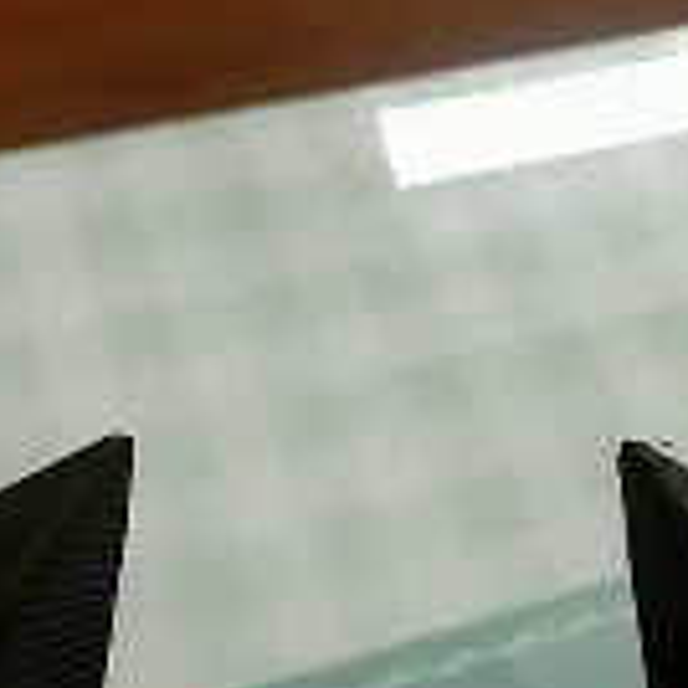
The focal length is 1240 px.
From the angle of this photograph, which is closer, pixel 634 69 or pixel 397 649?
pixel 397 649

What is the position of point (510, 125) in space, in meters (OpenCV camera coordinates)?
(0.109, -0.143, 0.801)

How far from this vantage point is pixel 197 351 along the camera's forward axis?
70.1 cm

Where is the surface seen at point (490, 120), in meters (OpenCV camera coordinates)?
(0.096, -0.147, 0.802)

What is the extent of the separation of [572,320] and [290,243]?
17.5 centimetres

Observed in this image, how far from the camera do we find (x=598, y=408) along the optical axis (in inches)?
27.60

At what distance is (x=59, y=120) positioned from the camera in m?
0.800

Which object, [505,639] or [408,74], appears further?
[408,74]

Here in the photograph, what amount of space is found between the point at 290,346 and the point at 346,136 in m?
0.160

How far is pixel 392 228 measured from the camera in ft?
2.470

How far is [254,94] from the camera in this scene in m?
0.824

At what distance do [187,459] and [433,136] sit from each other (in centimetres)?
27.2

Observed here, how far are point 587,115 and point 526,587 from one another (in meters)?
0.331

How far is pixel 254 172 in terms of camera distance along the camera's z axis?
2.514ft

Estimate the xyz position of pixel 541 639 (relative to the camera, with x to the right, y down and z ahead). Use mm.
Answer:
(101, 151, 632)

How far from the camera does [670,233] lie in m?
0.767

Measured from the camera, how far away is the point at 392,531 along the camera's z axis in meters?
0.656

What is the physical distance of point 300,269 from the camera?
2.408 feet

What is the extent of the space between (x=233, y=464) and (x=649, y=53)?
41.8 centimetres

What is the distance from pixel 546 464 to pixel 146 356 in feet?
0.758

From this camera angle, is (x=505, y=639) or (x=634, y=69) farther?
(x=634, y=69)
